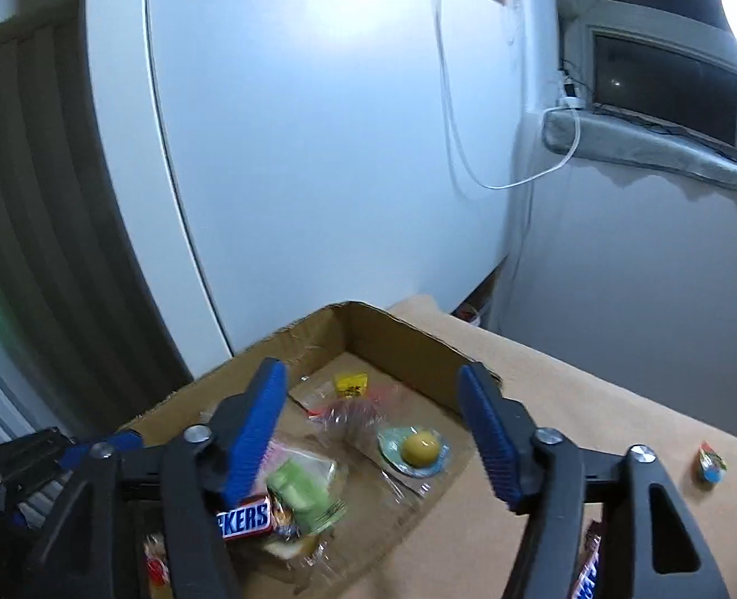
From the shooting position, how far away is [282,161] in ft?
0.791

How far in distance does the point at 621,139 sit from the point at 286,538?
713 millimetres

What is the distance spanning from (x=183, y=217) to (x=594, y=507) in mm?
354

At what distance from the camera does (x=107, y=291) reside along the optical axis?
0.275m

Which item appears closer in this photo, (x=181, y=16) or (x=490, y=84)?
(x=181, y=16)

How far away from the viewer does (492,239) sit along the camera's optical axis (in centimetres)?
63.6

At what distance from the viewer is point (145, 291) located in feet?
0.630

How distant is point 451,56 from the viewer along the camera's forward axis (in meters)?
0.341

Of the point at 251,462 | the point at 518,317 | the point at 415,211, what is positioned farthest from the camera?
the point at 518,317

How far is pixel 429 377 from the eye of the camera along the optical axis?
0.276 meters

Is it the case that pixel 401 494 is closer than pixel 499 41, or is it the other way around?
pixel 401 494

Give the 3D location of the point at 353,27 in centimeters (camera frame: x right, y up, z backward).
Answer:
(-1.3, 23.4, -23.1)

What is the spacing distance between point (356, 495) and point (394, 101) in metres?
0.349

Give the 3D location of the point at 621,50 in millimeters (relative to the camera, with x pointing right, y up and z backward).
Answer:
(955, 911, -767)

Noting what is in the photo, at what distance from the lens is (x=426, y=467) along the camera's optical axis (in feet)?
0.738

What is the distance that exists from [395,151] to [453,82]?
146 millimetres

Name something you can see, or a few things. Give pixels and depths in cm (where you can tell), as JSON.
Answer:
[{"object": "small wrapped candy", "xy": [712, 464]}, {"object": "white cabinet", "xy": [312, 120], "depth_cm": 24.6}, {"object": "green snack", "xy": [306, 491], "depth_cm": 18.3}, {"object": "blue wrapper", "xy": [415, 449], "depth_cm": 22.6}]

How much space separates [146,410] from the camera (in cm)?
35.1
